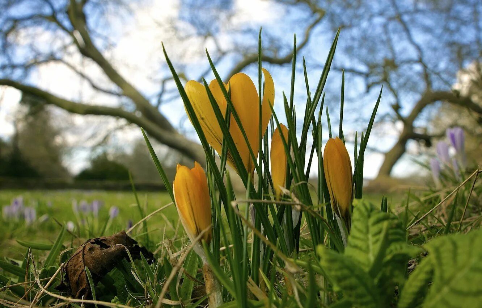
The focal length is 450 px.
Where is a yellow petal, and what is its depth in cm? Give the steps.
Pixel: (245, 116)
Opposite edges: (241, 73), (249, 172)
Span in pixels = √((249 - 241)² + (172 - 73)²) = 99 px
Physical span ≈ 3.7 cm
Depth = focal length · physical span / span in pixels = 450 · 3.7 / 99 = 16.8 cm
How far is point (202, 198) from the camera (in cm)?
16.4
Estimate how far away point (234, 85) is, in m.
0.166
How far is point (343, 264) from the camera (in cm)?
13.3
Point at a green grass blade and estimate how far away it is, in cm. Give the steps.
Pixel: (159, 167)
Opposite edges: (140, 127), (173, 200)
Span in pixels = √((173 - 140)² + (200 - 127)²) = 80 px
Physical span ≈ 3.2 cm
Depth = focal length · physical span / span in pixels = 450 · 3.2 / 80 = 18.0 cm
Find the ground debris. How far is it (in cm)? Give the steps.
Pixel: (98, 262)
Opposite edges: (56, 287), (134, 240)
Span in pixels = √((134 - 56)² + (287 - 240)²) = 91 px
Physical span ≈ 4.1 cm
Depth = focal length · physical span / span in pixels = 450 · 4.1 / 91 = 20.3 cm
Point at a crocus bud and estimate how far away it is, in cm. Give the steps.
Pixel: (338, 177)
Opposite edges: (332, 138), (348, 227)
Span in pixels = √((348 - 332)² + (227 - 138)²) = 90 px
Physical span ≈ 3.3 cm
Depth = focal length · physical span / span in pixels = 450 · 3.3 / 90 = 16.5 cm
